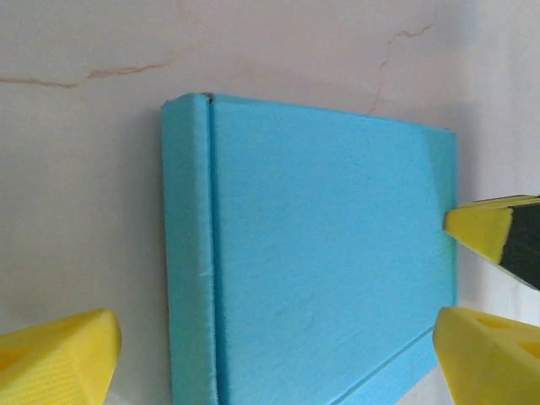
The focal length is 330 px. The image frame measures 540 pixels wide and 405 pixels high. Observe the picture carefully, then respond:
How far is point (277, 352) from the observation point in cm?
12.2

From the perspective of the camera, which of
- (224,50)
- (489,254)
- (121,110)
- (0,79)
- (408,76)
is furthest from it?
(408,76)

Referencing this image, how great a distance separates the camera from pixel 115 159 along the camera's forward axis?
0.113m

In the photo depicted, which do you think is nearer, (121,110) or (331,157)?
(121,110)

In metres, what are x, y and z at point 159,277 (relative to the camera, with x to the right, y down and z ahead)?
(-0.042, 0.029, 0.126)

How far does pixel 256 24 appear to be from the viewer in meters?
0.149

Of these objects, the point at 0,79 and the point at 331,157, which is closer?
the point at 0,79

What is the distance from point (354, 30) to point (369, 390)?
0.652 feet

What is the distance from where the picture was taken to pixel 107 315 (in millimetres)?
89

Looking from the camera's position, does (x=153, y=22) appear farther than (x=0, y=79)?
Yes

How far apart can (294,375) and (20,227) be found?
0.354 ft

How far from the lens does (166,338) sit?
0.421 ft

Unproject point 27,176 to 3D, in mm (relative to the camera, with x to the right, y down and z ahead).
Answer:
(-72, -8, 98)

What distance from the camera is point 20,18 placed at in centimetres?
9.5

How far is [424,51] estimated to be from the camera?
25.1 cm

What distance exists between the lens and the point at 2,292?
95 millimetres

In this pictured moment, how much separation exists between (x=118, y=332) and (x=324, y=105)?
144mm

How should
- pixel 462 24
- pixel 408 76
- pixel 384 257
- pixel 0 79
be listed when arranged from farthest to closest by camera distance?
pixel 462 24
pixel 408 76
pixel 384 257
pixel 0 79

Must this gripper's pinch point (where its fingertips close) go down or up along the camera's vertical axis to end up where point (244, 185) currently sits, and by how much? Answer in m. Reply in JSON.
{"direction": "up", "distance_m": 0.040}

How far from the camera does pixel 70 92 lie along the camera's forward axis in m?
0.104

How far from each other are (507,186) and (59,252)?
1.517ft

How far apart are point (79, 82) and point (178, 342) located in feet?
0.305

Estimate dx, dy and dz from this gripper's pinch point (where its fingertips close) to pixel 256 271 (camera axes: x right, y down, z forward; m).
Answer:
(-0.006, -0.011, 0.021)

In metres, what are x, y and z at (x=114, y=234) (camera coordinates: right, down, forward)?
(-0.054, 0.011, 0.114)

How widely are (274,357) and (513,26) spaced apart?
1.538 ft

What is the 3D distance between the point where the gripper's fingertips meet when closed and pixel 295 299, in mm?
35

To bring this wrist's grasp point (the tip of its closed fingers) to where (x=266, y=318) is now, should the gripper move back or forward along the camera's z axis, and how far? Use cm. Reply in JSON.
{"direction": "forward", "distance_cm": 2.4}
